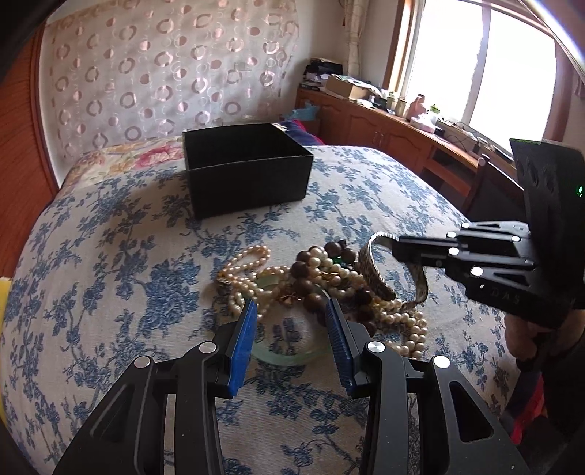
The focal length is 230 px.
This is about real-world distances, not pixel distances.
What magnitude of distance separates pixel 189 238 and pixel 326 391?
17.0 cm

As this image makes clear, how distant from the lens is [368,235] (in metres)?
0.230

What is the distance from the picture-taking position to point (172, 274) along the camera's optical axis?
6.44 inches

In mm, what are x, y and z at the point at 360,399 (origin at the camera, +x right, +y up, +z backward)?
(44, -97, -116)

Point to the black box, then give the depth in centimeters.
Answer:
(248, 171), 19.7 centimeters

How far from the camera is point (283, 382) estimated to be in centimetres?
12.1

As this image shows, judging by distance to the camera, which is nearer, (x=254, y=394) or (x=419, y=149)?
(x=254, y=394)

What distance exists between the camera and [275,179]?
21.7 cm

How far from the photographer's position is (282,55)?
4.931ft

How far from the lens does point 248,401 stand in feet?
0.360

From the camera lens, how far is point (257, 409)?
0.107 meters

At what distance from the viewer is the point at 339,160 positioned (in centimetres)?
35.8

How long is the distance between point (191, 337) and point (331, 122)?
1931 mm

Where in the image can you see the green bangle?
(289, 352)

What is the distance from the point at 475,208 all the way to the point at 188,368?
3.088 ft

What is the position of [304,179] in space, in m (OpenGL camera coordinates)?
(0.013, 0.075, -0.235)

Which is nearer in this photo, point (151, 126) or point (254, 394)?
point (254, 394)

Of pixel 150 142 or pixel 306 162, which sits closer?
pixel 306 162

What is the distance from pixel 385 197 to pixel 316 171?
10.7 centimetres
